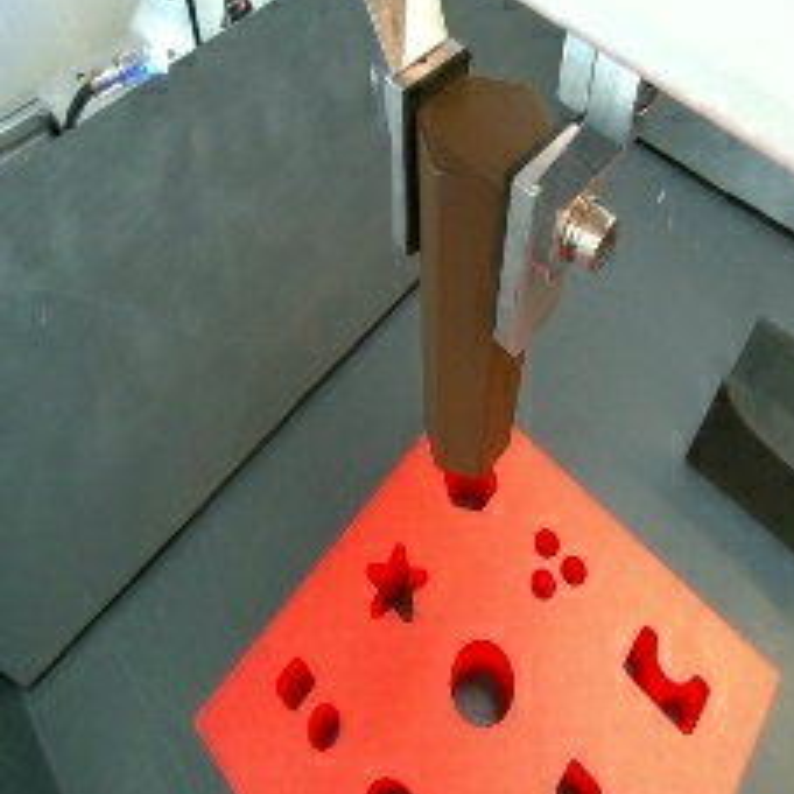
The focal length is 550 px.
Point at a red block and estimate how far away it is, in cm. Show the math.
Location: (610, 687)
Edge pixels: (271, 627), (729, 627)
Span in pixels = 729 - 271 = 458 px
True span ~ 26.6 cm
Distance from the camera = focal length * true span / span in pixels = 550 * 26.6 / 458 = 31.9 cm
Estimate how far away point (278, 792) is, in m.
0.28
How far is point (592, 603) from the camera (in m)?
0.32
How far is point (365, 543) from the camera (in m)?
0.34
